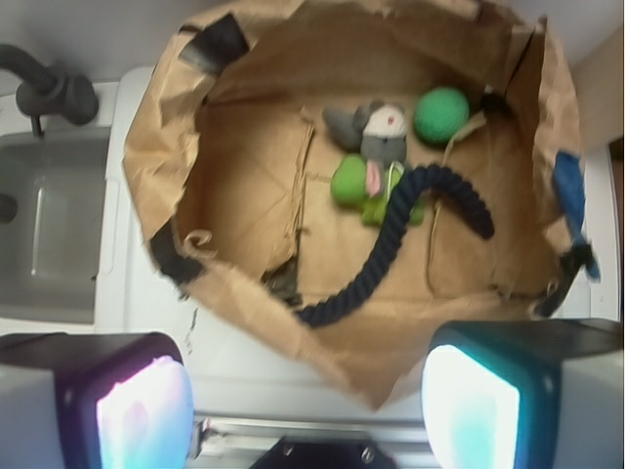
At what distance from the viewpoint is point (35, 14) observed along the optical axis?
0.218 meters

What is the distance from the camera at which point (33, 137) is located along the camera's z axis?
306 mm

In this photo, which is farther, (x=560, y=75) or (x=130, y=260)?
(x=130, y=260)

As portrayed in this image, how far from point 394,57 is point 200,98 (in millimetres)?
161

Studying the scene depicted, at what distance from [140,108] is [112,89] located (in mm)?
175

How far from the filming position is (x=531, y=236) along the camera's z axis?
0.227 metres

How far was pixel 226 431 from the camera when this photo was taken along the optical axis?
9.96 inches

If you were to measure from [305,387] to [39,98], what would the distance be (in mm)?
340

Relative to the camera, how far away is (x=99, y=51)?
0.866ft

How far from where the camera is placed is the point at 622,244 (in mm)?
256

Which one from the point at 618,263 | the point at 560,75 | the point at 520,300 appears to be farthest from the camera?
the point at 618,263

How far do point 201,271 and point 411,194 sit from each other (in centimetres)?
14.6

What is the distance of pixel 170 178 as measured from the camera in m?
0.166

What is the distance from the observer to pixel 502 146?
0.829 ft

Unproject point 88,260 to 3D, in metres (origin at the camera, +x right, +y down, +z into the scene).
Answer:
(-0.229, 0.023, 0.343)

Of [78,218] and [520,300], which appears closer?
[520,300]

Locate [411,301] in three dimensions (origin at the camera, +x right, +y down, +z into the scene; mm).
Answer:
(90, 49, 252)

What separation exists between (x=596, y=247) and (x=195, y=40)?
348 mm

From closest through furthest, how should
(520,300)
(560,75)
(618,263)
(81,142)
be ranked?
(560,75) < (520,300) < (618,263) < (81,142)

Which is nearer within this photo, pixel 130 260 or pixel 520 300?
pixel 520 300

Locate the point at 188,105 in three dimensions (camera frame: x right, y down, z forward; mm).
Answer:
(-60, -75, 176)

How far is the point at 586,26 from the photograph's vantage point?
0.211 m

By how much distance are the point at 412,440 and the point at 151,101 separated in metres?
0.297
